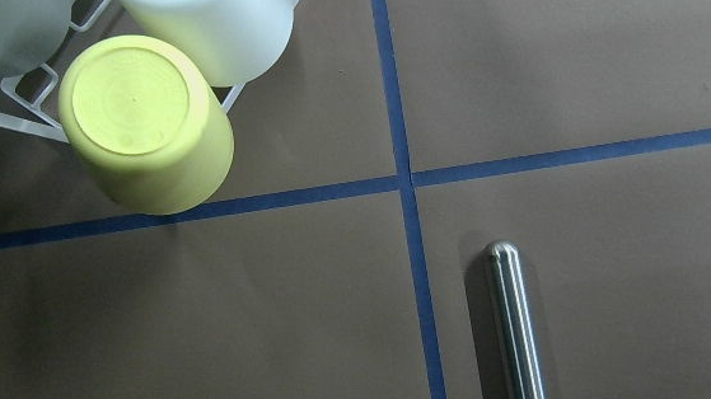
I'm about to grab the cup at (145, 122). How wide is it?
Approx. 0.058 m.
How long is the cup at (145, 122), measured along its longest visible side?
Approx. 0.087 m.
